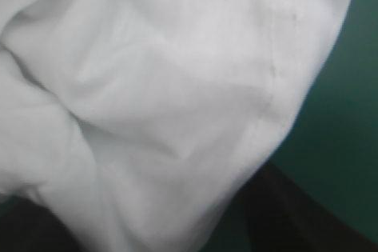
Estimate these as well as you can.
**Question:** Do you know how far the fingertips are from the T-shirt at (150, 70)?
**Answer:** Roughly 0.045 metres.

